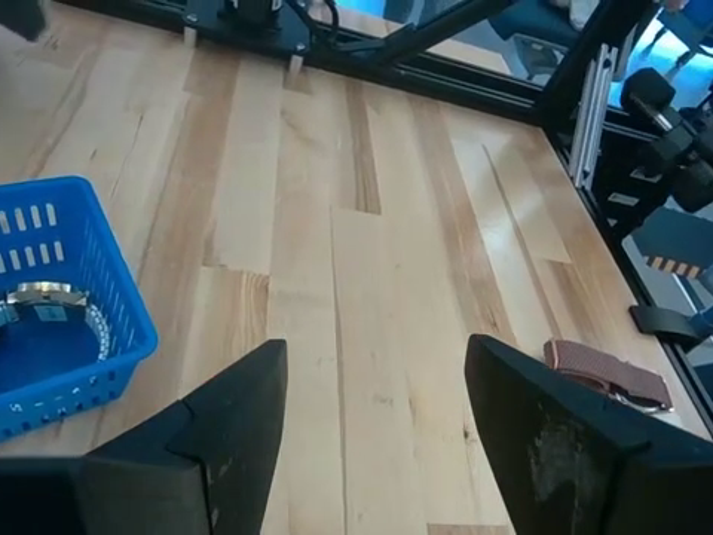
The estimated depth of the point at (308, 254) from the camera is 33.6 centimetres.
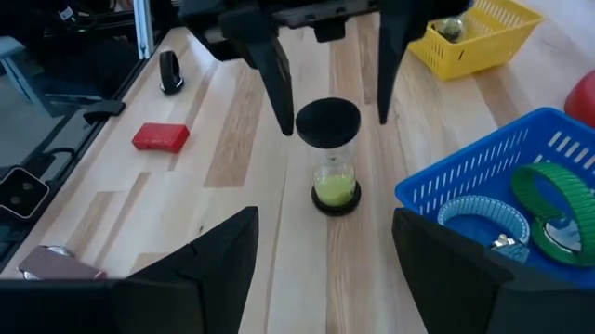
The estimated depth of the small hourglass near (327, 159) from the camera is 23.4 centimetres.
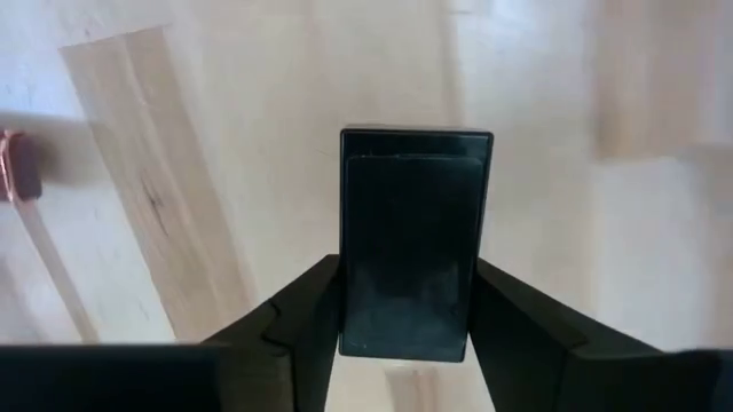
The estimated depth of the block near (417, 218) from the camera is 8.8 centimetres.
